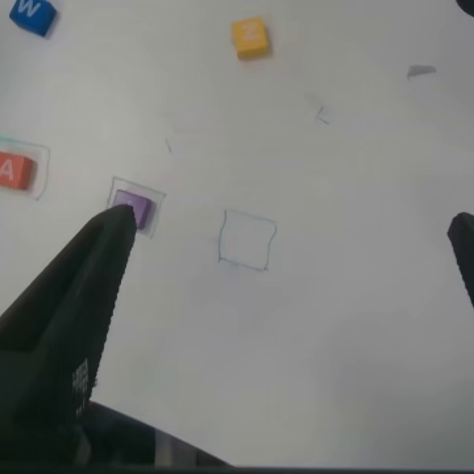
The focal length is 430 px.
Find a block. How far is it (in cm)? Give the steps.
Position in the image: (252, 44)
Endpoints: (233, 42), (266, 35)
Span in pixels = sqrt((266 - 233)^2 + (42 - 35)^2) = 34 px
Physical span: about 3.2 cm
Depth = focal length * physical span / span in pixels = 430 * 3.2 / 34 = 40.5 cm
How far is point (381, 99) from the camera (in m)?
0.409
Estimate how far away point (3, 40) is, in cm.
41.1
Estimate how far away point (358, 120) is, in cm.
40.8
